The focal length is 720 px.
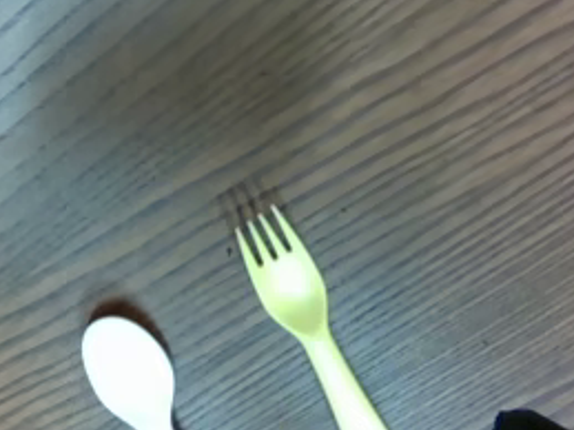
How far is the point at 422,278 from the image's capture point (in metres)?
0.31

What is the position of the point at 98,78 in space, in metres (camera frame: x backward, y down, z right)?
(-0.255, -0.050, -0.069)

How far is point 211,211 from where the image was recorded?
28.0 centimetres

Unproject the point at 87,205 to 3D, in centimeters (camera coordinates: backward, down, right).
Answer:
(-26.9, -0.4, -7.7)

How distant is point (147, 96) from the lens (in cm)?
26.1

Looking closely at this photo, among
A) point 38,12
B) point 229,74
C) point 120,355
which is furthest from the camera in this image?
point 120,355

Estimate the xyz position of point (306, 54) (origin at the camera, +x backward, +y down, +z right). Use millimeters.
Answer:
(-268, -59, 6)

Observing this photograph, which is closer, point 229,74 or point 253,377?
point 229,74

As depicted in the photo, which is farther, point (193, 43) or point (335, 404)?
point (335, 404)

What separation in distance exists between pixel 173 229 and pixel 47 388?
88 mm

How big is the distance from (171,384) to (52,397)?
0.05m

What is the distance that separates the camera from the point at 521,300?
1.046 ft

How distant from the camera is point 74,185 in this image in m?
0.27

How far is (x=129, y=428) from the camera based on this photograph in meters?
0.30

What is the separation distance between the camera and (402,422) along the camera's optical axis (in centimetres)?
32.7

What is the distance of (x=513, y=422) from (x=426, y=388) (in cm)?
23.3

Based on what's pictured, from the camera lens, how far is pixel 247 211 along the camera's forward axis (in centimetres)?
28.3

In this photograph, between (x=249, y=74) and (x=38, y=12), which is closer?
(x=38, y=12)

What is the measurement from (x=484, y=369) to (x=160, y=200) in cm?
15.5

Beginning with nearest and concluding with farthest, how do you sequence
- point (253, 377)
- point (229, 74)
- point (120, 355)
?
point (229, 74) < point (120, 355) < point (253, 377)

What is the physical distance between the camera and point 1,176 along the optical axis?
25.9 centimetres

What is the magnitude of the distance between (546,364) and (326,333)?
96mm

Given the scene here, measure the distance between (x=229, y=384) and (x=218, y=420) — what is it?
0.02 m
